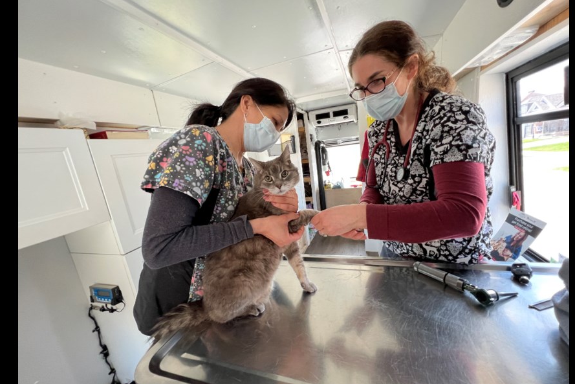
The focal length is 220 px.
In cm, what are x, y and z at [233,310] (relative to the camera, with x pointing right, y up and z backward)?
(-22, -48, -87)

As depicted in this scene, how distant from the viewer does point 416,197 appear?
0.93 m

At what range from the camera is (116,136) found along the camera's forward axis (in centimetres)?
185

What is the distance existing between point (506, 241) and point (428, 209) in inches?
51.7

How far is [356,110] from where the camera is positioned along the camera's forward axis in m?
4.38

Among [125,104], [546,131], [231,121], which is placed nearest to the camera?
[231,121]

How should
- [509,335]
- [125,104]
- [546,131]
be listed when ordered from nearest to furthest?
[509,335]
[546,131]
[125,104]

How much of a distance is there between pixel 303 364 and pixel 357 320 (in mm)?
249

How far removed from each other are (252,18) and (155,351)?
1.82 m

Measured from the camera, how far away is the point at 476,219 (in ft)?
2.30

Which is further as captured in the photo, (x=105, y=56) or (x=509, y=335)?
(x=105, y=56)

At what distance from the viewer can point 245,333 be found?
2.64ft

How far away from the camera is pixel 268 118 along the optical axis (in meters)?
1.14

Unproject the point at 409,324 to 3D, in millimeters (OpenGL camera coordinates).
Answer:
(415, -447, -716)

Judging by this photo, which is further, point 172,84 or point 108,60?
point 172,84

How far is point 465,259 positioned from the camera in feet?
3.23

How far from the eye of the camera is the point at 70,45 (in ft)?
4.77

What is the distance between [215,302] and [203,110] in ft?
3.02

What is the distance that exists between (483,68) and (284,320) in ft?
8.36

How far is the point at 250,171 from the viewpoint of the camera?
139 cm

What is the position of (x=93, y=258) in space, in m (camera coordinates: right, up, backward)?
(-1.56, -0.54, -1.80)

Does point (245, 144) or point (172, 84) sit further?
point (172, 84)

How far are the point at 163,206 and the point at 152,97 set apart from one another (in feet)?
7.56
